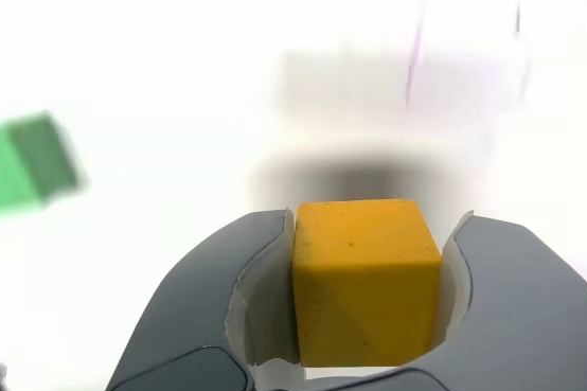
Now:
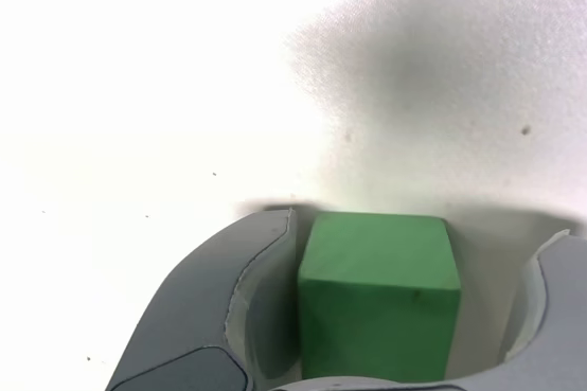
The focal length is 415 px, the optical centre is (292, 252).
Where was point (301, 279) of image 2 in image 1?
moved
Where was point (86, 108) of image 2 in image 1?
out of view
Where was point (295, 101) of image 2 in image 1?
out of view
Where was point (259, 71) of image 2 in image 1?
out of view
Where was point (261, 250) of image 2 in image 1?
moved
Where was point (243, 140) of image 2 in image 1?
out of view
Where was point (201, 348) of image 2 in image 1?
on the gripper
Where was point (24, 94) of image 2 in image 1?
out of view
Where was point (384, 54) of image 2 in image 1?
out of view
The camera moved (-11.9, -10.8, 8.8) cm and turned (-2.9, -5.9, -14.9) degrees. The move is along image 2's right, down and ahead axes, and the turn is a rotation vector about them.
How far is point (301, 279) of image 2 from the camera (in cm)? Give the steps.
Match in image 1: it moved, so can't triangulate
Estimated depth ≈ 10.9 cm
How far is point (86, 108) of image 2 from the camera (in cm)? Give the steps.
Match in image 1: out of view, so can't triangulate
Estimated depth ≈ 13.5 cm
